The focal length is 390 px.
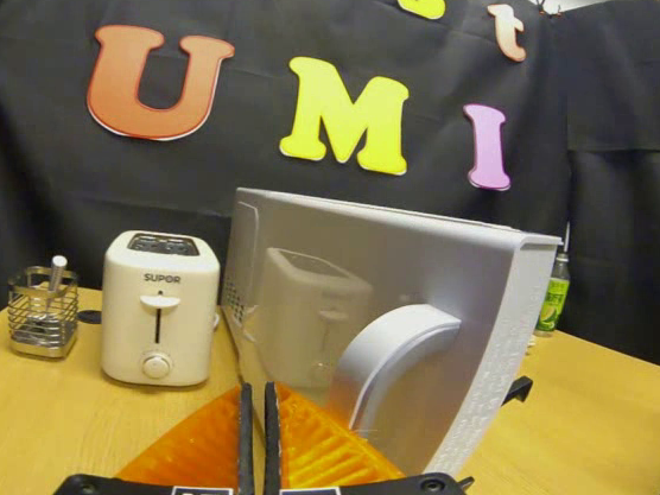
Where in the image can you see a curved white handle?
(380, 362)

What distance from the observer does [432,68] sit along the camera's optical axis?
36.88 inches

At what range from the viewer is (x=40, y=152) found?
1.820ft

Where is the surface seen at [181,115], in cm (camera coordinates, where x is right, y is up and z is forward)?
(-29.9, 30.8, 69.0)

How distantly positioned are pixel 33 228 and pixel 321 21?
867 mm

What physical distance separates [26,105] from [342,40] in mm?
760

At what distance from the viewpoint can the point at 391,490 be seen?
70 millimetres

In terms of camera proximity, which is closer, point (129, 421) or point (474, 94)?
point (129, 421)

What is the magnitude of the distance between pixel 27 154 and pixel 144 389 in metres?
0.581

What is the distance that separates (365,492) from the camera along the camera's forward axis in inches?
2.74

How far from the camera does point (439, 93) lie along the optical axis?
0.947 metres

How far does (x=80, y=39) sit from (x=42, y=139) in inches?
10.16

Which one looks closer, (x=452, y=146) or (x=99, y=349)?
(x=99, y=349)

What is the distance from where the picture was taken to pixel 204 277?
13.36 inches

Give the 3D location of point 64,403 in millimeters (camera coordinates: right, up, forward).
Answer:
(-235, -171, 259)

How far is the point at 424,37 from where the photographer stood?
921mm

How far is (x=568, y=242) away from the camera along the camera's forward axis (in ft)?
3.773

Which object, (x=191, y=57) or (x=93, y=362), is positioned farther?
(x=191, y=57)
